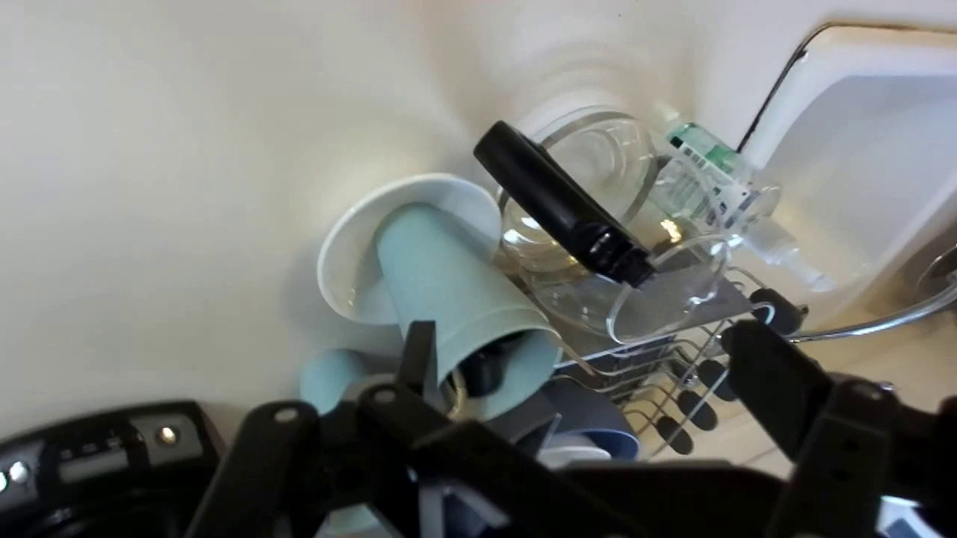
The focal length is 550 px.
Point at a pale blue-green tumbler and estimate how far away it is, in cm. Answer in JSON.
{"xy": [450, 290], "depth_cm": 33.0}
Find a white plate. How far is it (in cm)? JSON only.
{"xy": [354, 290], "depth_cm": 43.6}
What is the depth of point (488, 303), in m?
0.322
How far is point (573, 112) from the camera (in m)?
0.406
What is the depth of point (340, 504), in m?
0.116
